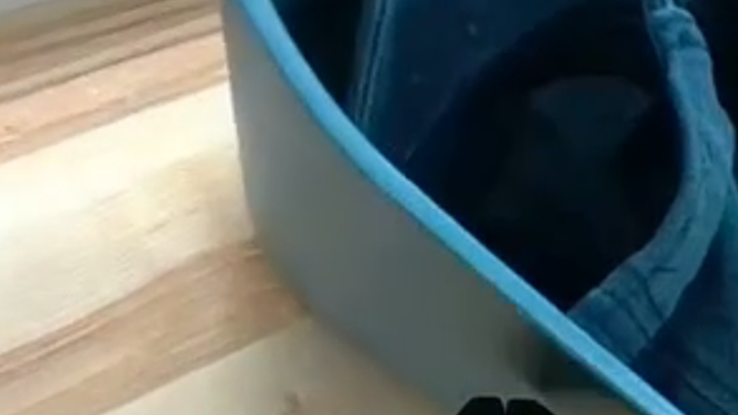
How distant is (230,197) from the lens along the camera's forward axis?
0.189 m

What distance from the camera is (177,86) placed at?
19.3cm

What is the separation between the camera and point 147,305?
178mm

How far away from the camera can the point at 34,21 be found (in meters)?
0.189

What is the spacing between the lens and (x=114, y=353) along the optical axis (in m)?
0.174

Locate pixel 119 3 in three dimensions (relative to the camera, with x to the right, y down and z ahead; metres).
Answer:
(-0.055, -0.045, 0.195)

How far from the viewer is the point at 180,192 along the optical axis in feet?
0.613

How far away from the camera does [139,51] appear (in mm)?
193

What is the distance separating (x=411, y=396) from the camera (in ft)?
0.612

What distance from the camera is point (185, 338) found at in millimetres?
178

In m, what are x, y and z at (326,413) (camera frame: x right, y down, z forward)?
(-0.009, 0.047, 0.181)

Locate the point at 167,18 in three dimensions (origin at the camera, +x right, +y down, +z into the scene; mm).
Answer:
(-45, -42, 197)

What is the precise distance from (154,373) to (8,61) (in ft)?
0.242

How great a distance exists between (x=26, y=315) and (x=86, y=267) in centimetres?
1.5

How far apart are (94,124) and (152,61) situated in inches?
0.78
